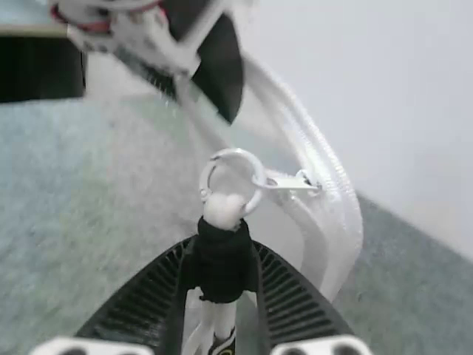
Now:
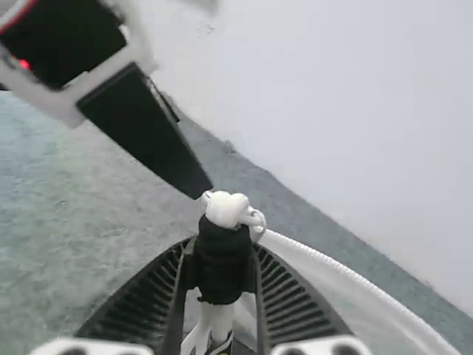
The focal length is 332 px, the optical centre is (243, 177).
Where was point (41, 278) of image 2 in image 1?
[68, 315]
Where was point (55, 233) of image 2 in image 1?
[86, 257]
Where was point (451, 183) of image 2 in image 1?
out of view
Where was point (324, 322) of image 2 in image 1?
on the gripper
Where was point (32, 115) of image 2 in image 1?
[69, 122]
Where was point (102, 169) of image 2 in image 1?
[139, 178]
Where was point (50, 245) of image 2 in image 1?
[80, 273]
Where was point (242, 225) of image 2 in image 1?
on the gripper
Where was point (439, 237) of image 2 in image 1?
out of view
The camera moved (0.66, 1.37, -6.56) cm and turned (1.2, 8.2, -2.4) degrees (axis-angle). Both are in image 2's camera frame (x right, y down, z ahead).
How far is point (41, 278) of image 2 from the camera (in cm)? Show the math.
Same point in image 1: (68, 315)
Lens distortion: small
Without the rotation = (68, 315) rotated by (-1.2, -8.2, 2.4) degrees = (-7, 328)
Parallax in y = 328 - 278 = 50 px
Pixels from centre = 328 - 177 = 151 px
Depth = (focal length * move down - pixels from centre * move ahead) / parallax = (332 * 1.37 - 151 * (-6.56)) / 50 = (454.84 - (-990.56)) / 50 = 1445.4 / 50 = 28.9 cm
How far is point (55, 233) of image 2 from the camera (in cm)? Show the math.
Same point in image 1: (86, 257)
Lens distortion: small
Without the rotation = (86, 257) rotated by (-1.2, -8.2, 2.4) degrees = (18, 263)
Parallax in x = 18 - 55 = -37 px
Pixels from centre = 18 - 243 = -225 px
Depth = (focal length * move right - pixels from centre * move ahead) / parallax = (332 * 0.66 - (-225) * (-6.56)) / (-37) = (219.12 - 1476) / (-37) = -1256.88 / (-37) = 34.0 cm
